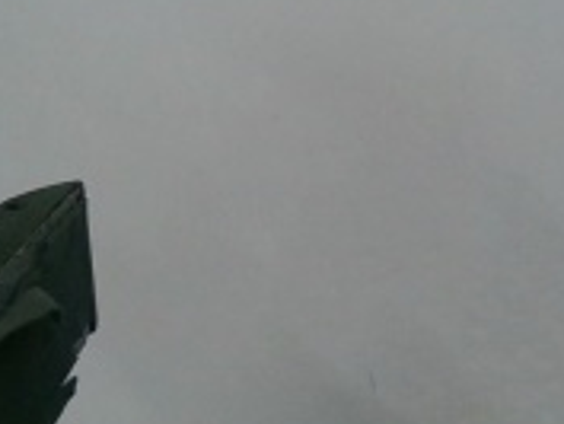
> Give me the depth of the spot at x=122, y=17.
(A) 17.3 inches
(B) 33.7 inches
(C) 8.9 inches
C
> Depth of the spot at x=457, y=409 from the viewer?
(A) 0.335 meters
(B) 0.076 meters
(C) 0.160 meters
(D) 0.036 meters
C
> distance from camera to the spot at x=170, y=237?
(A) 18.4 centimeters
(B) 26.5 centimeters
A
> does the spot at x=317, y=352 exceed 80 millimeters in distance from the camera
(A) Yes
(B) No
A
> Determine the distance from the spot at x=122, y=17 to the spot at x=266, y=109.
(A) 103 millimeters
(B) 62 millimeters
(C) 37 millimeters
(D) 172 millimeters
B
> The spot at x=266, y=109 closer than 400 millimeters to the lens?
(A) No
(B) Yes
B
